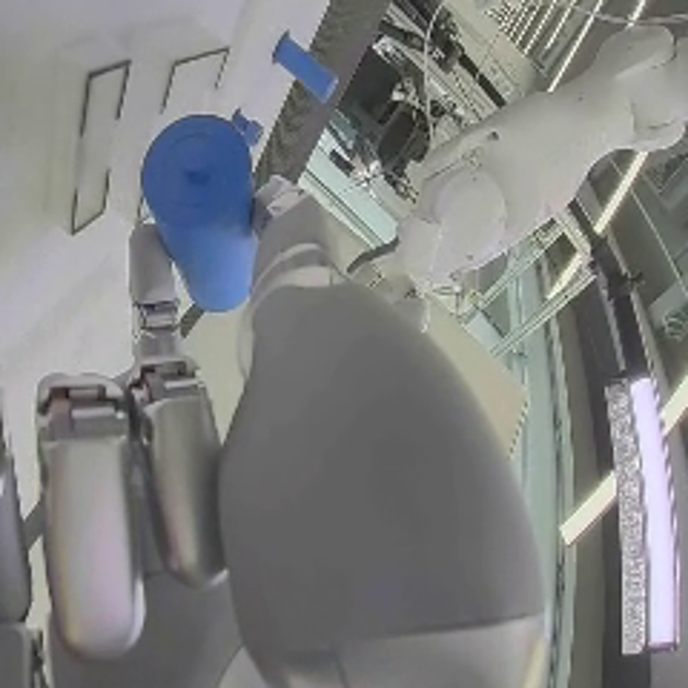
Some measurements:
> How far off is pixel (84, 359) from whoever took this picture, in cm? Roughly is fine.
22
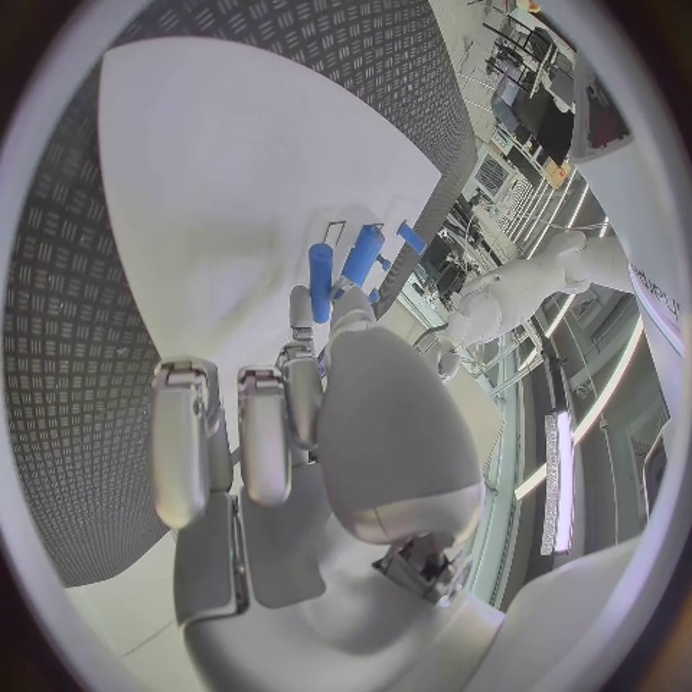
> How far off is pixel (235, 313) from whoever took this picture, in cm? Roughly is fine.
12
